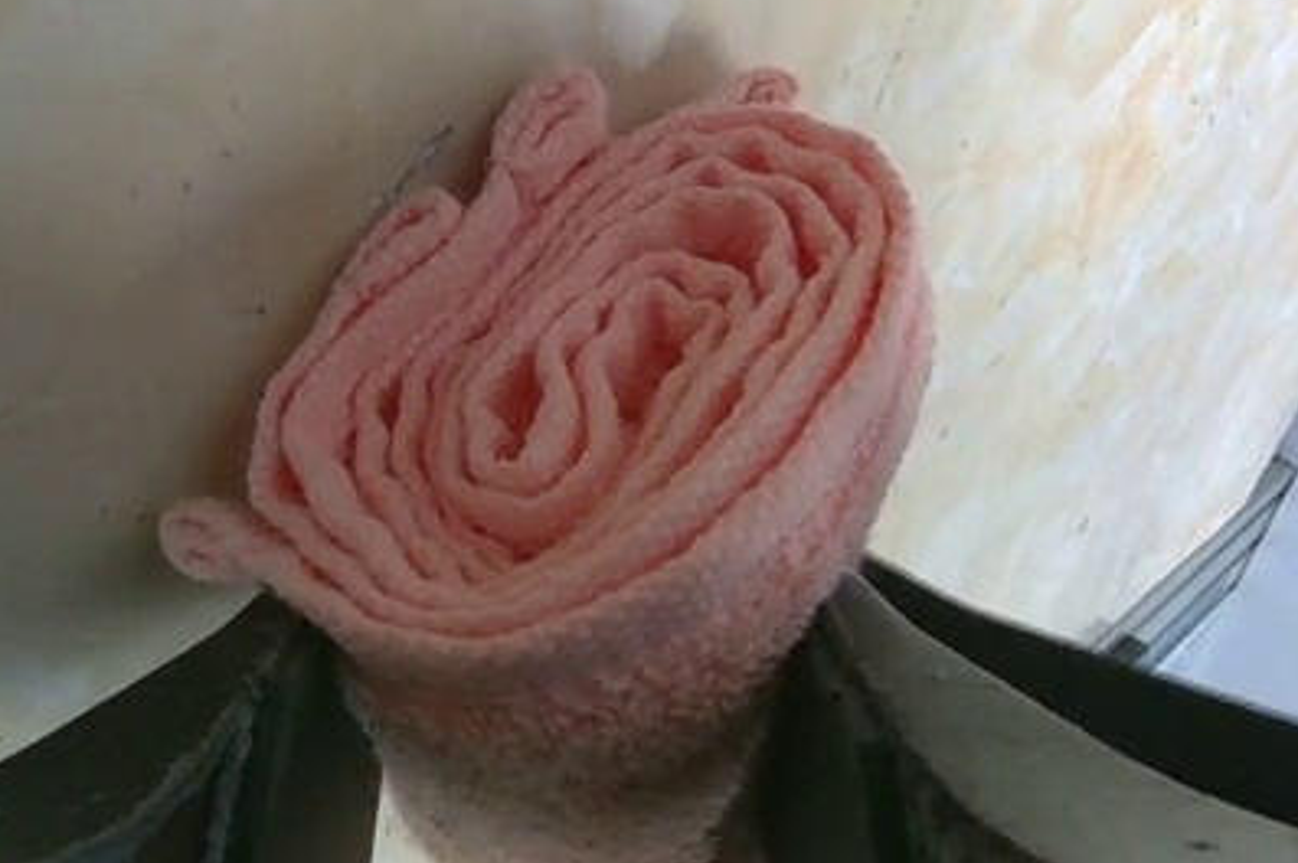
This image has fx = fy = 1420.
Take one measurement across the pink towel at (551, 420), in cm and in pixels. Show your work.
True size ≈ 7.0 cm
Opposite edges: (434, 857), (629, 134)
Size in pixels = √((629 - 434)² + (857 - 134)²) = 749 px
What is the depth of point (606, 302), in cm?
12.4
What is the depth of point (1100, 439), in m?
0.38
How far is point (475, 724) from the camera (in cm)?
11.4
